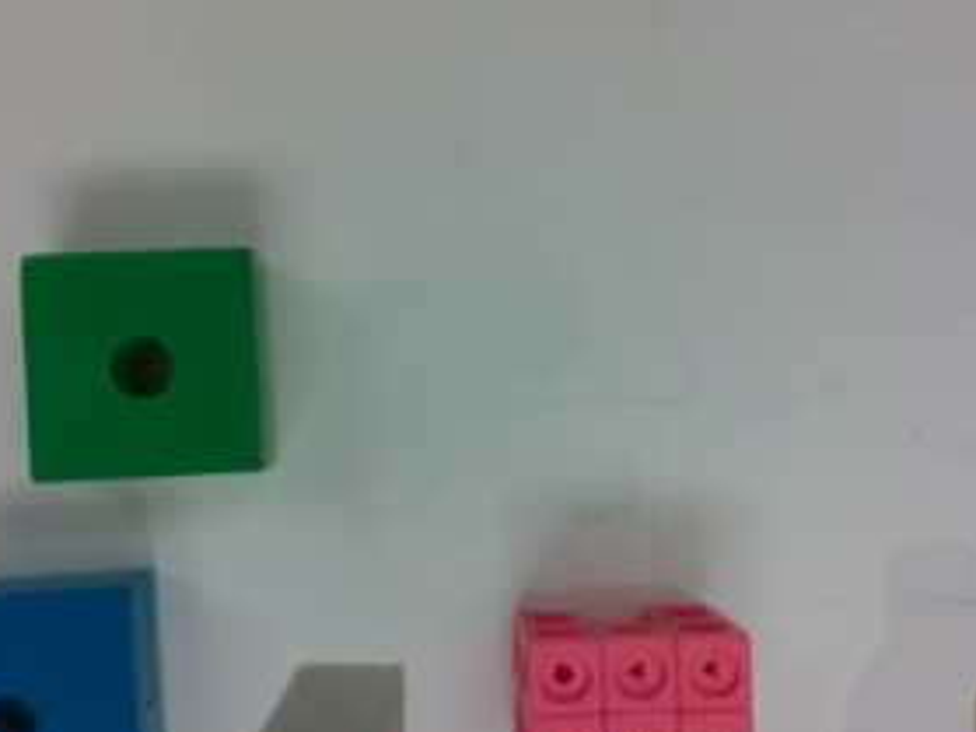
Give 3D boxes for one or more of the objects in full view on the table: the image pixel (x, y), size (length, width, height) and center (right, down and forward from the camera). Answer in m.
- green cube: [141, 366]; [0.061, 0.060, 0.029]; [-0.092, 0.000, 0.296] m

